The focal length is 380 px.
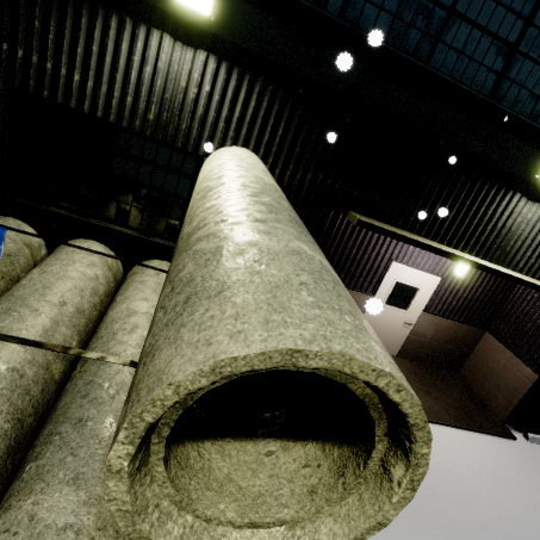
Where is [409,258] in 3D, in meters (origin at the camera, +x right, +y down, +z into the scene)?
(3.38, -0.26, 9.14)

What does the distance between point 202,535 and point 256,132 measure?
5382 millimetres

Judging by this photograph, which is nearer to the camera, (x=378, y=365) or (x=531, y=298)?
(x=378, y=365)

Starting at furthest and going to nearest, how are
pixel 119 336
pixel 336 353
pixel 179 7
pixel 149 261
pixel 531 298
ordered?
1. pixel 531 298
2. pixel 149 261
3. pixel 179 7
4. pixel 119 336
5. pixel 336 353

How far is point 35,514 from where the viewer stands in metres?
2.26

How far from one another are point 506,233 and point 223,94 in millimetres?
5431

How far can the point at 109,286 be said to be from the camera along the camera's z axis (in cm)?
546

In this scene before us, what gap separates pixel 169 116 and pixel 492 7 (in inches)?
191

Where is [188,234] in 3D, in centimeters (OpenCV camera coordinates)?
(-49, -21, 240)

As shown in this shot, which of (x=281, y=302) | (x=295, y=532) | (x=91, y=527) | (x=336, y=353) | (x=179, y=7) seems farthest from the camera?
(x=179, y=7)

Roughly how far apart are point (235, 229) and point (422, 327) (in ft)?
30.2

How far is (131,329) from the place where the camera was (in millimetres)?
4256

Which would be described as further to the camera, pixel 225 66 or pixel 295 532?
pixel 225 66

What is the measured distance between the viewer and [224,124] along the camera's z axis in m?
5.75

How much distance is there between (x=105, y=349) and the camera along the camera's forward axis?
3899 mm

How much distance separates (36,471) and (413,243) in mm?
5687

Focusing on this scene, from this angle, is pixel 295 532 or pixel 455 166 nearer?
pixel 295 532

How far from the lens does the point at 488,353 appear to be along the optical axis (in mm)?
9974

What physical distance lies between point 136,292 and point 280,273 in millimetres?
4054

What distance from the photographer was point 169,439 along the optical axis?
140cm

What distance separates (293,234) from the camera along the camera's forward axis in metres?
2.11

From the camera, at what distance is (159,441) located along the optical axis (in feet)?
4.00

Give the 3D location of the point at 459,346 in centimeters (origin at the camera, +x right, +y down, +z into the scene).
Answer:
(534, 217, 1037)
